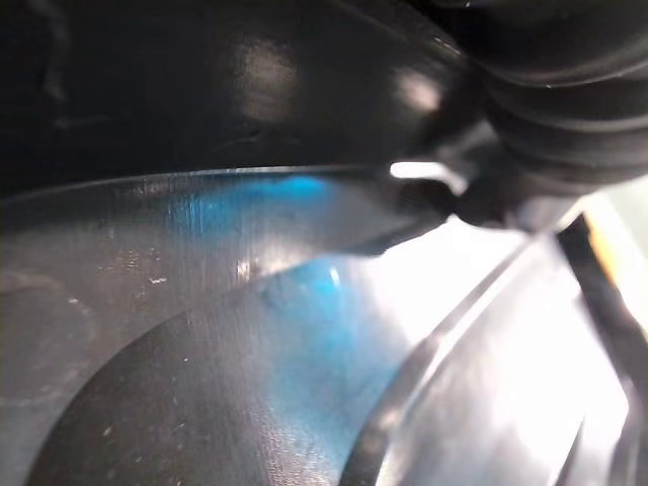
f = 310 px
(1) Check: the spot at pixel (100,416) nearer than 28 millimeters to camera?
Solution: No
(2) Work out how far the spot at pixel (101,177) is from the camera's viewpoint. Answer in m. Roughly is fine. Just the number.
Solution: 0.07
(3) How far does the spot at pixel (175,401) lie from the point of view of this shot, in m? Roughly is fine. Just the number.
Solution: 0.07
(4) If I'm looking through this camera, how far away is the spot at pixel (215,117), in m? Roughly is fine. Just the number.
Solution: 0.07
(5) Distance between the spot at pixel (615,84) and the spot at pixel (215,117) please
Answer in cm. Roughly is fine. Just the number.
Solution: 8
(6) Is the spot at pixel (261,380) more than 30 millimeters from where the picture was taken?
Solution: Yes
